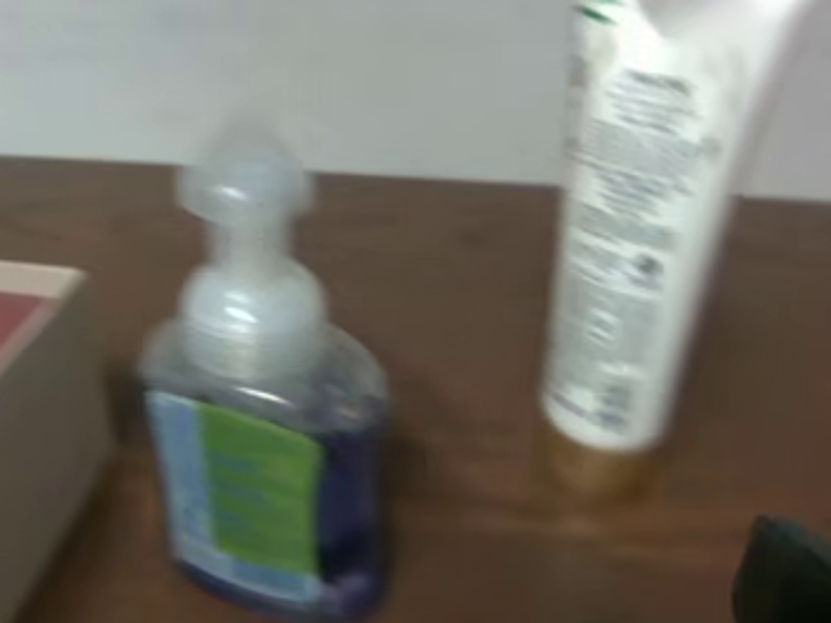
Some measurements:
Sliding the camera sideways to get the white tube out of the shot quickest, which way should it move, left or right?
left

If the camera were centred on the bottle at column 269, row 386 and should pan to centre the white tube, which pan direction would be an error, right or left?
left

